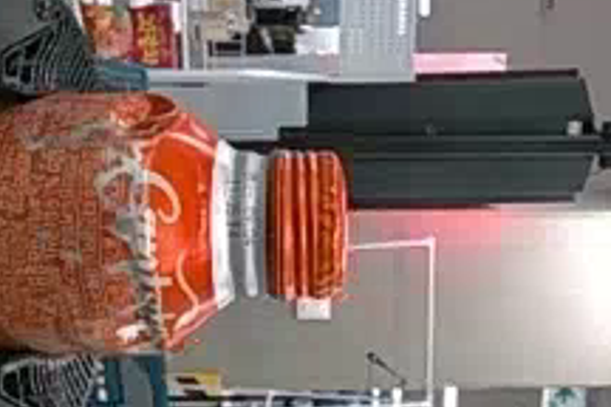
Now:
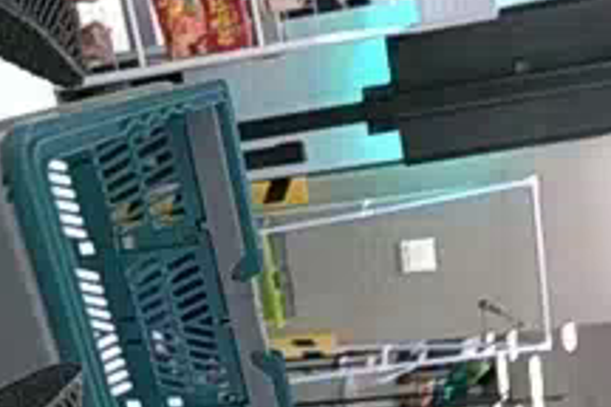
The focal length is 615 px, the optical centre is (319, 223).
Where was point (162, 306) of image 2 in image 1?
hidden
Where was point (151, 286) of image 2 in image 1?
hidden
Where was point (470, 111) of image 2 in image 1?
[379, 164]
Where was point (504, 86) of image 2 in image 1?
[412, 144]
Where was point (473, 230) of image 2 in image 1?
[370, 284]
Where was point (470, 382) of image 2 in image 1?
out of view
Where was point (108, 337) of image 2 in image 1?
out of view
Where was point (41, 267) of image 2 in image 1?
moved
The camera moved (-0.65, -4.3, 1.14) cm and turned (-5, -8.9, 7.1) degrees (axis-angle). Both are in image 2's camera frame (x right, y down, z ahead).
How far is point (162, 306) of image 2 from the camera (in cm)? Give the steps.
In image 1: hidden, so can't triangulate
Estimated depth ≈ 58.2 cm
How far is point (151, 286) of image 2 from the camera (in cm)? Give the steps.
In image 1: hidden, so can't triangulate
Estimated depth ≈ 57.5 cm
